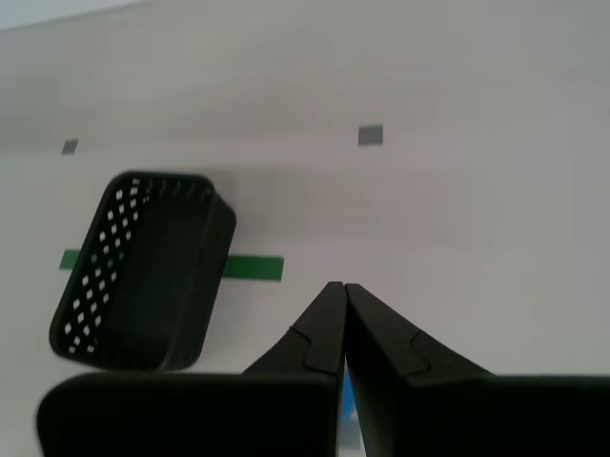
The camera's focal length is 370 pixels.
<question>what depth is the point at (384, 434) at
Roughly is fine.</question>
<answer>7 centimetres</answer>
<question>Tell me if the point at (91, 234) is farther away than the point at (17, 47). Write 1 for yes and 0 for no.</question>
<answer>0</answer>
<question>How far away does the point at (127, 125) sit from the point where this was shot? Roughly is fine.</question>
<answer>50 centimetres</answer>
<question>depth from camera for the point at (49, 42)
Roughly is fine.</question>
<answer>61 centimetres</answer>
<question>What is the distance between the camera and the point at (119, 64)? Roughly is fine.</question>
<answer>55 centimetres</answer>
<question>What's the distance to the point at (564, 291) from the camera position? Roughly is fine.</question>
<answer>29 centimetres</answer>
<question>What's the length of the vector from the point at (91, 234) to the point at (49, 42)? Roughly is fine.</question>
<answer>45 centimetres</answer>
